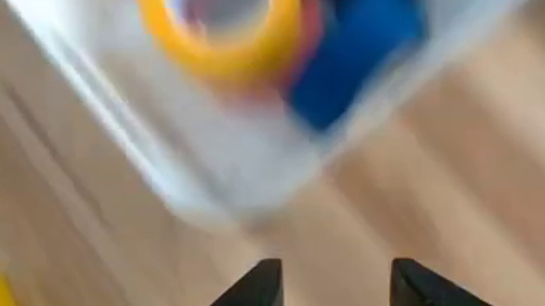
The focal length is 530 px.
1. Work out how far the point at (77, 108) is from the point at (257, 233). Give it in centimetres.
It's about 11 cm.
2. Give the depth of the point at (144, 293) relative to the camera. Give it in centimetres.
Around 24 cm.
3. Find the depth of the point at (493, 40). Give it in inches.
The point at (493, 40) sits about 10 in away.
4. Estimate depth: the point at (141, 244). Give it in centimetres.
Depth: 25 cm.
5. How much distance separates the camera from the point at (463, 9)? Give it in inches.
About 9 in.
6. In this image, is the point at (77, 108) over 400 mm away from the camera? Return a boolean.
False
